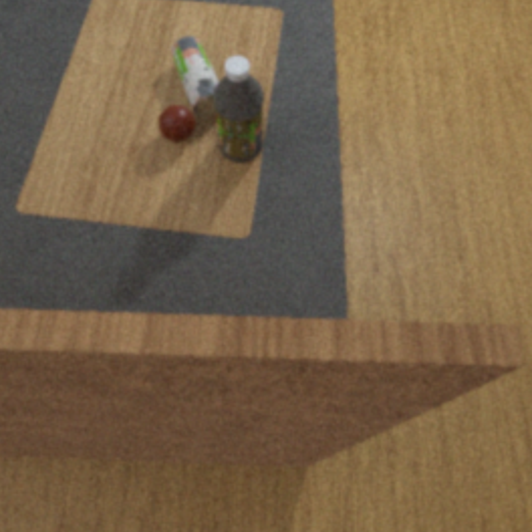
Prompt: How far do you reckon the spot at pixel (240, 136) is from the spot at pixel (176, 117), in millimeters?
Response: 106

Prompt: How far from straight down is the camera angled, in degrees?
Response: 23

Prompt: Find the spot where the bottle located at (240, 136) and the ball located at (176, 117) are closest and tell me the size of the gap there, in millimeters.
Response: 37

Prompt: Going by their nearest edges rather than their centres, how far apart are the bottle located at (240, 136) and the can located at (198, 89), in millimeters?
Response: 31

